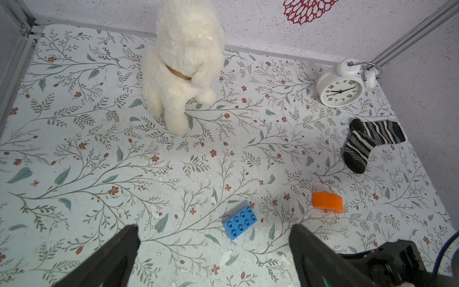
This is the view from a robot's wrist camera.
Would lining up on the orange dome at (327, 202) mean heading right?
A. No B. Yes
B. Yes
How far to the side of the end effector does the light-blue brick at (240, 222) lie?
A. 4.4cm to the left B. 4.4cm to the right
B. 4.4cm to the right
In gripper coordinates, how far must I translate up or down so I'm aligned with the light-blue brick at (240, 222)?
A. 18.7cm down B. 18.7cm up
A. 18.7cm down
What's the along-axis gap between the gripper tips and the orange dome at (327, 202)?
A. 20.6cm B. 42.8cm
A. 20.6cm
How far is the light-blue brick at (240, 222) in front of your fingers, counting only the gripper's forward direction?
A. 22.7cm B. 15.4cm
B. 15.4cm
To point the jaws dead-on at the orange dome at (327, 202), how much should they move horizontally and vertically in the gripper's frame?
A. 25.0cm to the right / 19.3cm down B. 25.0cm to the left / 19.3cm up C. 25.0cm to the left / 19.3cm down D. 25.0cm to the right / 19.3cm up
A. 25.0cm to the right / 19.3cm down
